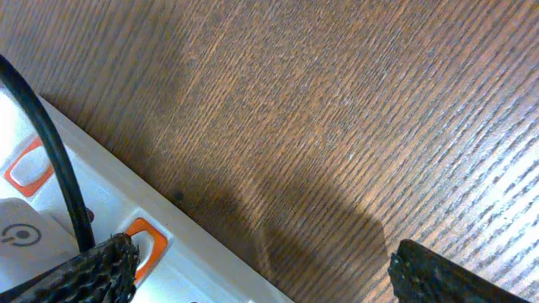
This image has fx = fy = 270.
is it lined up with the orange switch located at <141, 225> within 24 millimetres or not
no
Ignoring left-right and up-down, how far ahead of the fingers along the gripper's pointing direction is the orange switch located at <141, 225>?
Roughly 12 millimetres ahead of the tips.
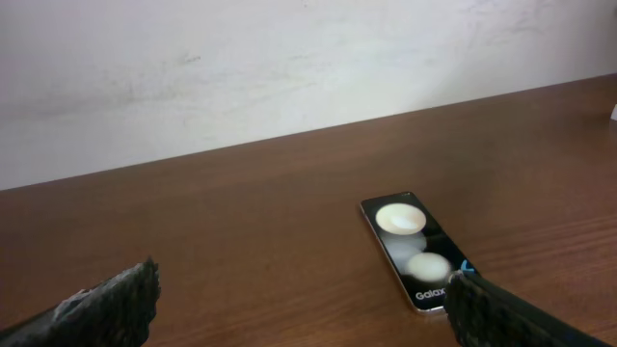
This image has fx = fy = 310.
Ignoring left-right and up-down, how far ahead of the fingers along the gripper's pointing direction is the phone located at <425, 255>?
Roughly 172 millimetres ahead of the tips.
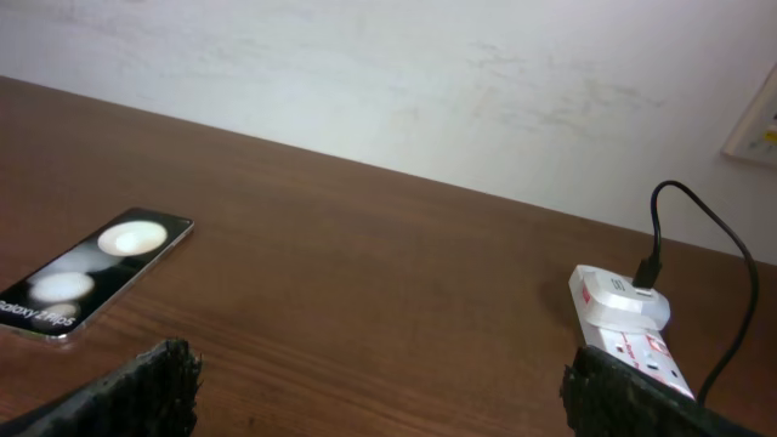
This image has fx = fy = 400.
Ignoring left-right and up-down, how far ahead of the fingers along the gripper's pointing direction is the phone located at <50, 304>?
Roughly 161 millimetres ahead of the tips.
